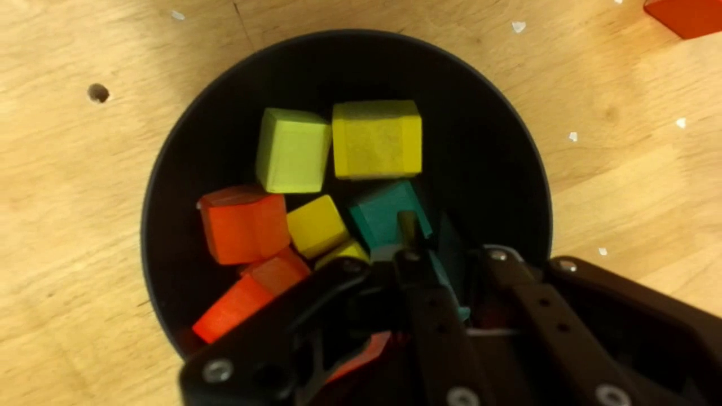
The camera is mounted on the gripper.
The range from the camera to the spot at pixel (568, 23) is 0.237m.
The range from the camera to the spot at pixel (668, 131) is 0.257m.
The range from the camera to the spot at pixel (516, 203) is 0.186m.
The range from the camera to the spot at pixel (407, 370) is 0.084m.
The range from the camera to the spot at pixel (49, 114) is 0.205m.
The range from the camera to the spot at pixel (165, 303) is 0.160m.
